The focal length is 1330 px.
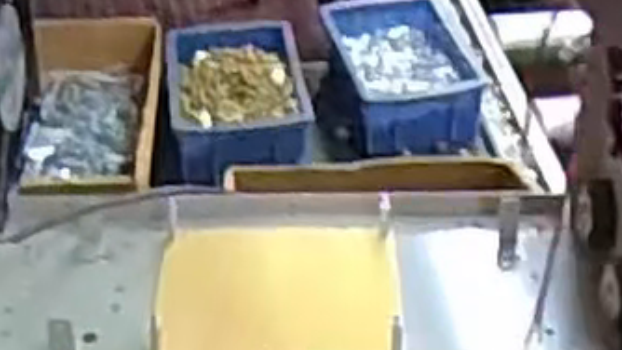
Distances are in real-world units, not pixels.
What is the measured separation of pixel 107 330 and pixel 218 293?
8.2cm

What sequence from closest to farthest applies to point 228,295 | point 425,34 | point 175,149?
point 228,295
point 175,149
point 425,34

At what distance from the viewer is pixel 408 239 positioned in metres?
0.768

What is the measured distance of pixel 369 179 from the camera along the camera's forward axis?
0.827 meters

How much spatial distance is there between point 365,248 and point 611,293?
151 millimetres

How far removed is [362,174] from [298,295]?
0.105m

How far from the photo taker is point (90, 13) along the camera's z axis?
3.373 feet

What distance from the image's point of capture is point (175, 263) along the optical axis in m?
0.756

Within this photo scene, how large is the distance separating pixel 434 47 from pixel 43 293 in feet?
1.369

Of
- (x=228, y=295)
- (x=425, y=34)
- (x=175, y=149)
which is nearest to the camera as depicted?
(x=228, y=295)

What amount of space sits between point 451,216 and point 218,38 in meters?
0.300

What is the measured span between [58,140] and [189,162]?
99mm

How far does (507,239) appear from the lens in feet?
2.469

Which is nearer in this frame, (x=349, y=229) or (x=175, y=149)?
(x=349, y=229)

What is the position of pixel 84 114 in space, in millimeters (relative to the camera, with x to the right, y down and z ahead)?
(-163, -44, 972)

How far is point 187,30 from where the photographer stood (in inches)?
39.48

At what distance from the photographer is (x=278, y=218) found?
0.766 metres

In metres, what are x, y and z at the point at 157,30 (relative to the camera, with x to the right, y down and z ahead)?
(-0.115, -0.109, 1.007)

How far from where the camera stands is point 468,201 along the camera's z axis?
780 millimetres

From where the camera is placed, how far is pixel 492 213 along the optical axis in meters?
0.783

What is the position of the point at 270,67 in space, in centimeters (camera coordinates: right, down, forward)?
(-3.0, -7.9, 98.8)

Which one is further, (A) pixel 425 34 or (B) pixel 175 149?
(A) pixel 425 34
